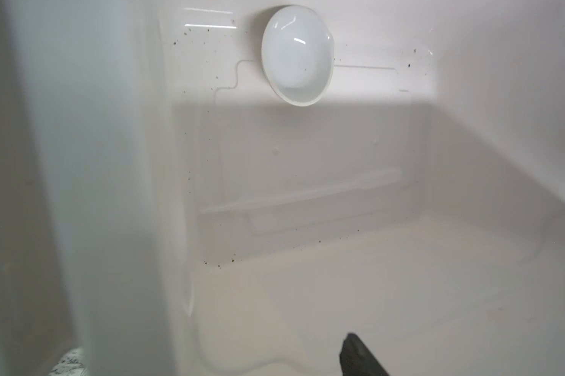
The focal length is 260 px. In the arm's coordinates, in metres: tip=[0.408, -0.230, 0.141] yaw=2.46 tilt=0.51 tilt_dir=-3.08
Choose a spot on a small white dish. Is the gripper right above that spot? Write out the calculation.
Small white dish: at (298, 45)
Spot straight below the gripper: (202, 249)
Offset right in the image ≈ 0.084 m
Offset up in the image ≈ 0.160 m
Image right, in the arm's axes = (cos(yaw), sin(yaw)) = (cos(2.46), sin(2.46)) = (-0.777, 0.630)
Image up, in the arm's axes = (-sin(yaw), cos(yaw)) = (-0.630, -0.777)
Move = offset right · image right + offset up · image up = 0.084 · (-0.777, 0.630) + 0.160 · (-0.630, -0.777) = (-0.166, -0.071) m
Goal = tip + move = (0.408, -0.230) + (-0.166, -0.071) = (0.242, -0.301) m
Distance to move = √((-0.166)² + (-0.071)²) = 0.181 m
Lined up (within 0.02 m)? 0.181 ≥ 0.02, so no
